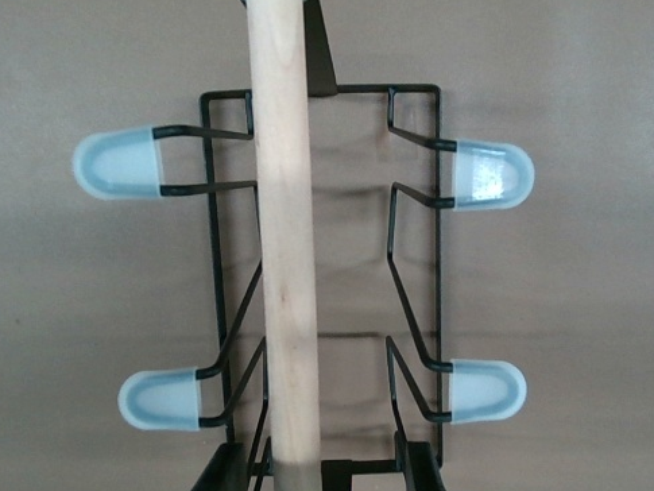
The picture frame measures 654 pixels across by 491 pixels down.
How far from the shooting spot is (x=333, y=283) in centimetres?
30.8

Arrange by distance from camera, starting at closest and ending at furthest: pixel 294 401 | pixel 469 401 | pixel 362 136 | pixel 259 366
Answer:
pixel 294 401 < pixel 469 401 < pixel 362 136 < pixel 259 366

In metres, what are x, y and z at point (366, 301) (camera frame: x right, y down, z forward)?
(0.023, 0.033, 0.308)

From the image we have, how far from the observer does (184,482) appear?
33.1cm

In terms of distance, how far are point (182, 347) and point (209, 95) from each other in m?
0.148

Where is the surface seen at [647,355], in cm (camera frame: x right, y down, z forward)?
(19.6, 6.7, 30.3)

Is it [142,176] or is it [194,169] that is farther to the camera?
[194,169]

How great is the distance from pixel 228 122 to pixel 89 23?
0.090 metres

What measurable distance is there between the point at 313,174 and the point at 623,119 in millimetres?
178

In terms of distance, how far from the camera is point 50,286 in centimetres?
31.8

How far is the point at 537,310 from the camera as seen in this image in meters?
0.303

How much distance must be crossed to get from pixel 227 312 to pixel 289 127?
20.2 cm

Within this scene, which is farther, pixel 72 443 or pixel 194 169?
pixel 72 443

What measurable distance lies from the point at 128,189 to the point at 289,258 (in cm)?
5.5

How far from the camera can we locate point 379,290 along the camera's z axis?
12.09 inches

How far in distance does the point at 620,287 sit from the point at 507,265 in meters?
0.070

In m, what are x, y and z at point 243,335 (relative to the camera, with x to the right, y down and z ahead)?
(-0.050, 0.054, 0.315)

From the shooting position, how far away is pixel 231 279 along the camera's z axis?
311 mm

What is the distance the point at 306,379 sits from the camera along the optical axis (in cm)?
13.8

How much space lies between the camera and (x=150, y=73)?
29.8 centimetres

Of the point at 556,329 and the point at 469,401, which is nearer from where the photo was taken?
the point at 469,401

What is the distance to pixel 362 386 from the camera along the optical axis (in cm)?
31.6

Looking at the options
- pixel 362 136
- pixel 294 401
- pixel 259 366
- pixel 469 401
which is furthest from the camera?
pixel 259 366
